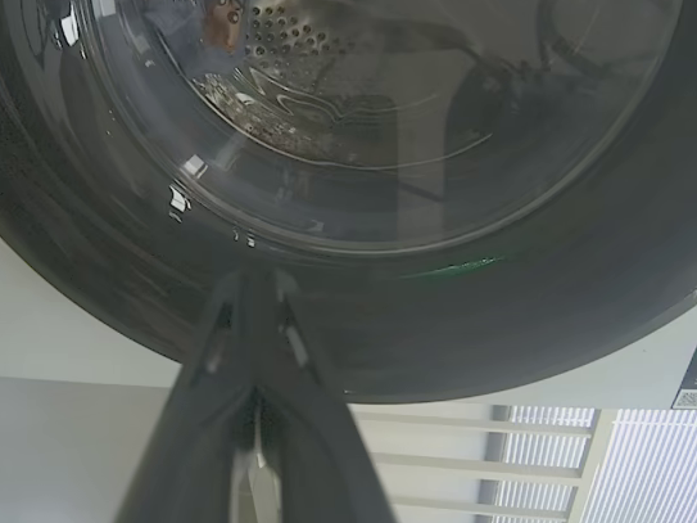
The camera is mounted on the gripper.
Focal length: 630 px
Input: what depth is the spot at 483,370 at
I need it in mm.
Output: 383mm
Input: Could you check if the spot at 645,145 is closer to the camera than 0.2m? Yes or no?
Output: no
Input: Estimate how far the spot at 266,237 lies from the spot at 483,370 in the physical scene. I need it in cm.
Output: 14.5cm
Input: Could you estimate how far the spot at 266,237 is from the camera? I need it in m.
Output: 0.362m
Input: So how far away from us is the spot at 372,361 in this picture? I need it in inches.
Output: 15.2in
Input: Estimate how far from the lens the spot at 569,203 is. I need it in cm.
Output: 34.0cm
